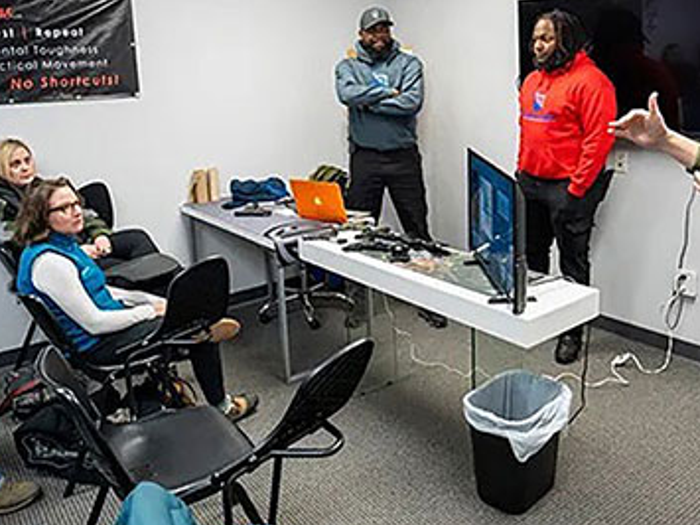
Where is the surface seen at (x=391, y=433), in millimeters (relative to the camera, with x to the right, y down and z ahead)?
(179, 727, 2979)

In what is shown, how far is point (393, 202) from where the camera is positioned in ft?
14.7

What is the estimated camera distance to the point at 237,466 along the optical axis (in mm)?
1790

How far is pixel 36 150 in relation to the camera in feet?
12.8

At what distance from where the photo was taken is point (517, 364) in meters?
3.12

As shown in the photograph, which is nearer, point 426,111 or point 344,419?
point 344,419

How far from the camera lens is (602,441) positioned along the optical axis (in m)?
2.78

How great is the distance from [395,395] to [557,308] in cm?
132

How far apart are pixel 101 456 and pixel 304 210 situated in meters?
2.09

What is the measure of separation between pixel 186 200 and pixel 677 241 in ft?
9.35

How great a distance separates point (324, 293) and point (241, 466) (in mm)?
2548

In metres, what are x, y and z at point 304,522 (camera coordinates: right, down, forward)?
(-0.15, 0.90, 2.44)

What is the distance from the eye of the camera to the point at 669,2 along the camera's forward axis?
10.3 feet

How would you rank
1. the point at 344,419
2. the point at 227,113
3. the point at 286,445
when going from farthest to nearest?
1. the point at 227,113
2. the point at 344,419
3. the point at 286,445

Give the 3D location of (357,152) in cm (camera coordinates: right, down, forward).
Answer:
(5, -68, 440)

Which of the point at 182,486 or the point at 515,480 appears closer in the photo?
the point at 182,486

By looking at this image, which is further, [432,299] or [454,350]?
[454,350]

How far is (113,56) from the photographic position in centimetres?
405

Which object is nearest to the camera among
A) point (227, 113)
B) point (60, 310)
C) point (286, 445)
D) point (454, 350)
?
point (286, 445)

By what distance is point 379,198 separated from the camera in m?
4.45

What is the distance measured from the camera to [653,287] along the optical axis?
3543 millimetres

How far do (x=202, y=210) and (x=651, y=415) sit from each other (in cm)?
271

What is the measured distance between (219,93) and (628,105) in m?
2.43
